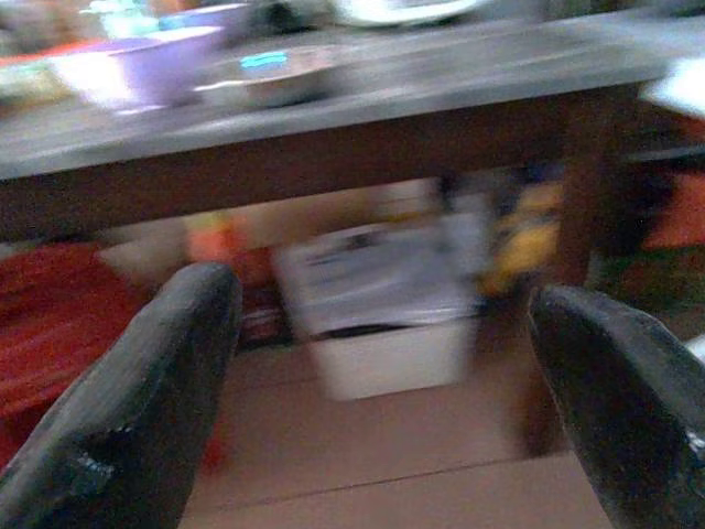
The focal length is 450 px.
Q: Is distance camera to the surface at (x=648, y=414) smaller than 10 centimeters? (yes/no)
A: yes
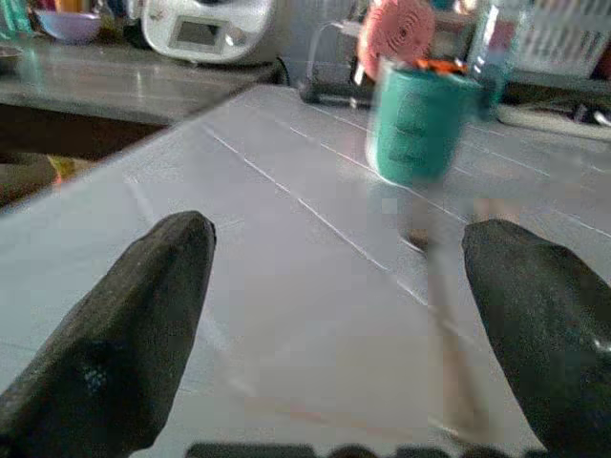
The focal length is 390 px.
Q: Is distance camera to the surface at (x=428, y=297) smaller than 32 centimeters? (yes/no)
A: yes
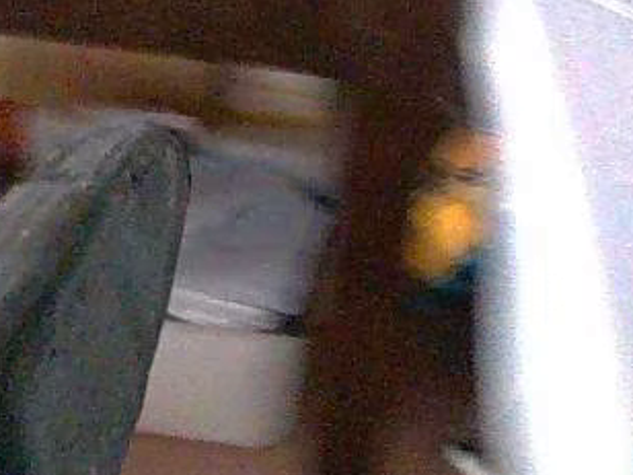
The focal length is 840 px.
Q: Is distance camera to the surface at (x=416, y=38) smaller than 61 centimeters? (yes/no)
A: yes
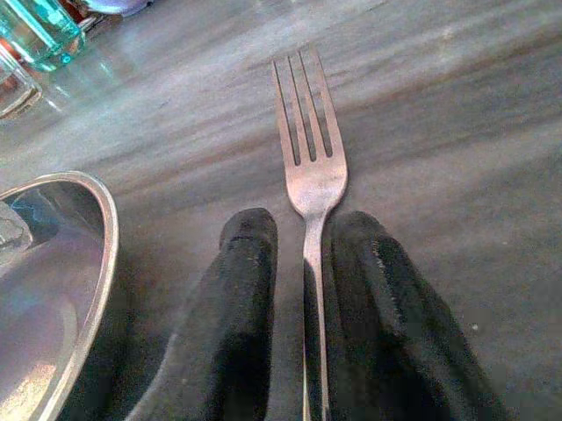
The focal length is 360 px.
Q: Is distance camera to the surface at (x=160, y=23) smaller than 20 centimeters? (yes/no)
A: no
